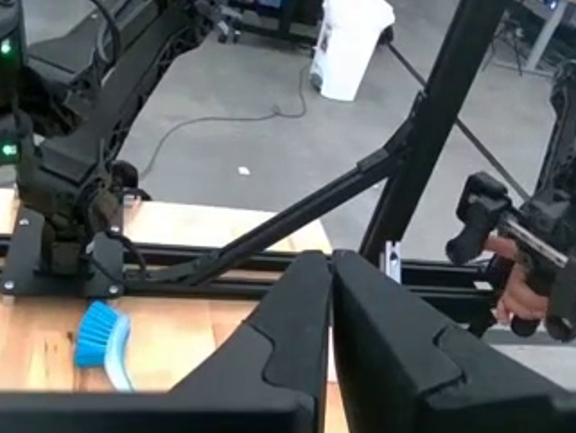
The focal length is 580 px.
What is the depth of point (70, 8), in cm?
355.8
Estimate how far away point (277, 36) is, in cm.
405.1
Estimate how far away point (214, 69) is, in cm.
346.0
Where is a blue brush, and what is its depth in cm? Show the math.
Location: (104, 326)
Endpoints: (75, 348), (123, 346)
Apparent size = sqrt((123 - 75)**2 + (348 - 346)**2) = 48 px
Actual size ~ 4.6 cm
Depth = focal length * actual size / apparent size = 580 * 4.6 / 48 = 55.6 cm
